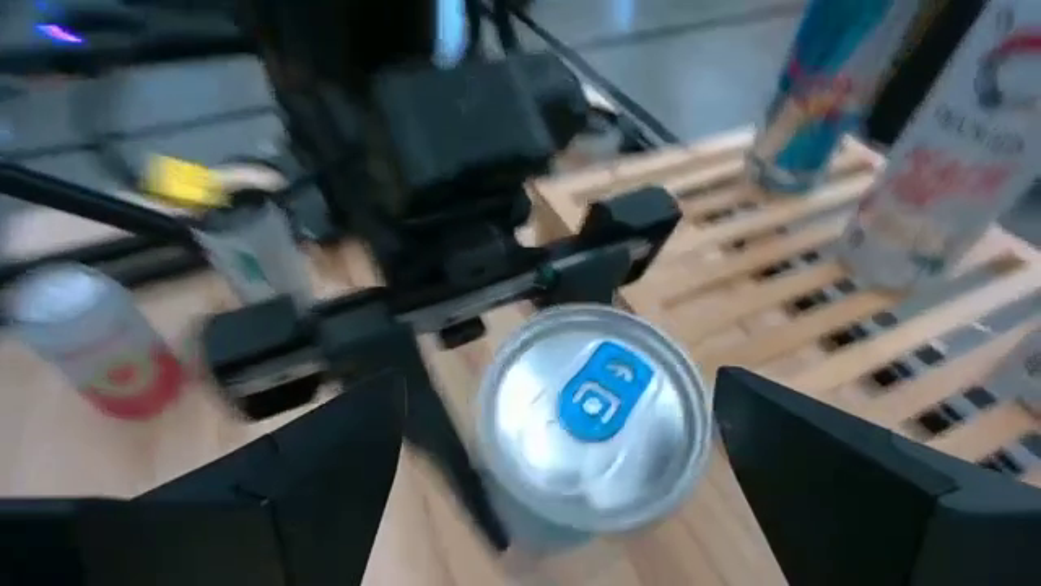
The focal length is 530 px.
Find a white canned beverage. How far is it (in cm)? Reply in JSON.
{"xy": [594, 397], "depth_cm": 10.9}
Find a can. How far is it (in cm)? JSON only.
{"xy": [77, 319], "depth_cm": 35.6}
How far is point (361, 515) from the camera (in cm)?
8.4
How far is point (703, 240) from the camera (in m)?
0.326
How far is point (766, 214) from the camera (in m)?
0.342
